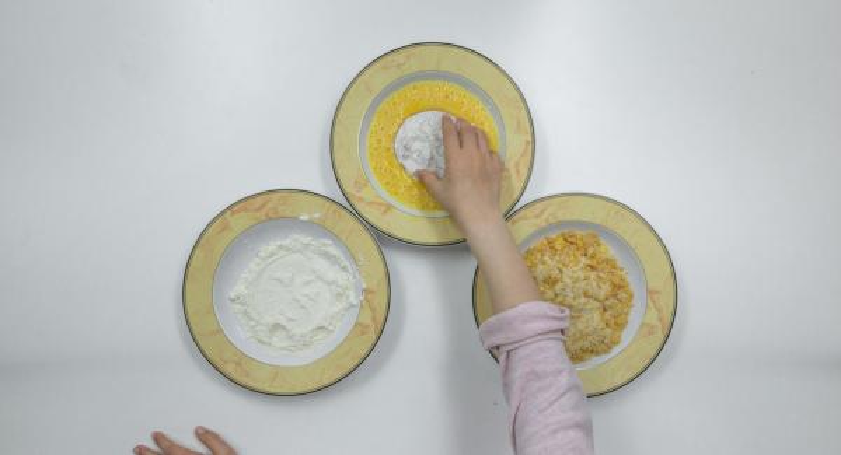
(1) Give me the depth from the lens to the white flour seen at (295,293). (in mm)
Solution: ~749 millimeters
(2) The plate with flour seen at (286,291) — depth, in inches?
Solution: ~29.6 inches
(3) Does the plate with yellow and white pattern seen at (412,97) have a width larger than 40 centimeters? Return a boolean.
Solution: false
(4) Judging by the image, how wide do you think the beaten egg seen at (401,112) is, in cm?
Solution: ~14.2 centimeters
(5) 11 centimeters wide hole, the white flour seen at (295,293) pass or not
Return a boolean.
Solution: false
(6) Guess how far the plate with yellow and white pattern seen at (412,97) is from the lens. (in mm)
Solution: ~764 millimeters
